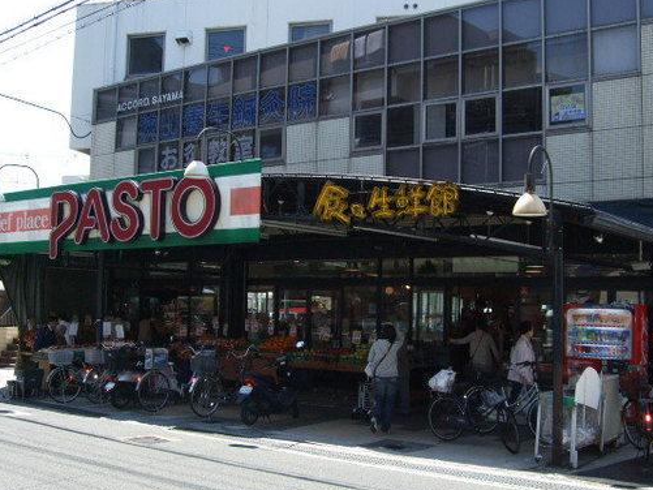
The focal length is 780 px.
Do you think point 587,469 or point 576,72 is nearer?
point 587,469

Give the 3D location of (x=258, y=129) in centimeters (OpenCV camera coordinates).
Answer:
(-181, -309, 2095)

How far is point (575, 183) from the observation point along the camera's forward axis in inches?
625

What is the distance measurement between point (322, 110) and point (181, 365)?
7.27m

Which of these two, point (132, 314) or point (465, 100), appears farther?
point (132, 314)

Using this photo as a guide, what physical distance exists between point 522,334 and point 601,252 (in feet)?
11.0

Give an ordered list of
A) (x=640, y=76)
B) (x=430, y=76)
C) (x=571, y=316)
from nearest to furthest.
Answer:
(x=571, y=316) < (x=640, y=76) < (x=430, y=76)

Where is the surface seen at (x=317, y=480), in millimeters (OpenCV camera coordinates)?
(-111, 2876, 9527)

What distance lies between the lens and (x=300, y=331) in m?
20.6

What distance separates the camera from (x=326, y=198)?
1276cm

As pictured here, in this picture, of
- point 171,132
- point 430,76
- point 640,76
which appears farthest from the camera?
point 171,132

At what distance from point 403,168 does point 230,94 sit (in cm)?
614

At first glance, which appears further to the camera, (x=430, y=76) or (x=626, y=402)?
(x=430, y=76)

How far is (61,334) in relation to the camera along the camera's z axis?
2116 centimetres

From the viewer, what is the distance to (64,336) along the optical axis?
826 inches

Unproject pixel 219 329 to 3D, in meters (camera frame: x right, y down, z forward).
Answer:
(-3.03, 2.38, 22.16)

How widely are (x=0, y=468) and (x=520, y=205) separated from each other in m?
7.35

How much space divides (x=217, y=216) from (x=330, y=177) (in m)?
2.80

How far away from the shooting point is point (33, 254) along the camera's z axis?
21.3 metres

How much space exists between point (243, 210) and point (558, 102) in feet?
23.3

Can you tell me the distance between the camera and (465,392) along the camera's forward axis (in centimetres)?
1293

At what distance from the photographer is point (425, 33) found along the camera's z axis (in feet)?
60.0

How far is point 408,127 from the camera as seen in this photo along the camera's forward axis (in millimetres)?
18314
